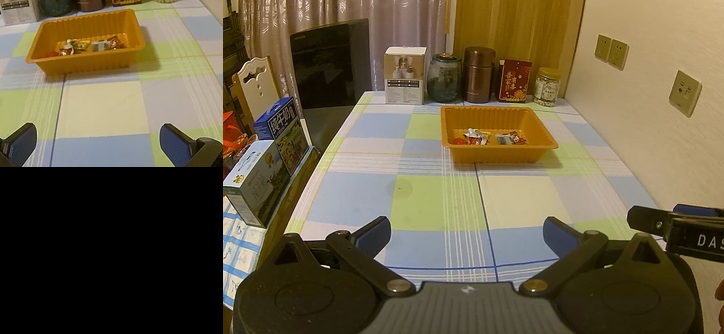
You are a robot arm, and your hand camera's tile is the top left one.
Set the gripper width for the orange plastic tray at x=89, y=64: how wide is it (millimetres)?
272 millimetres

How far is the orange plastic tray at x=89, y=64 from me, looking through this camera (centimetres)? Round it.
55 centimetres

